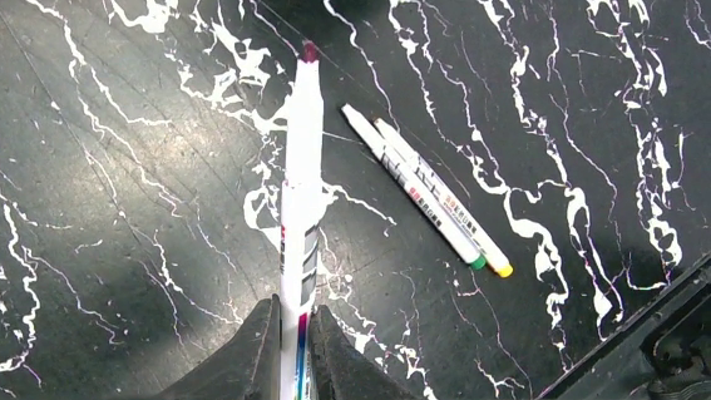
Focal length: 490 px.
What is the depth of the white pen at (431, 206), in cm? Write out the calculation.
Physical size ≈ 12.8 cm
Edge pixels: (345, 104), (482, 266)
Size in pixels = √((482 - 345)² + (266 - 104)²) = 212 px
Distance = focal length · physical size / size in pixels = 490 · 12.8 / 212 = 29.6 cm
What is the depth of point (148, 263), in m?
0.249
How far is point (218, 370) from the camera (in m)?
0.093
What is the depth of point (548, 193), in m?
0.326
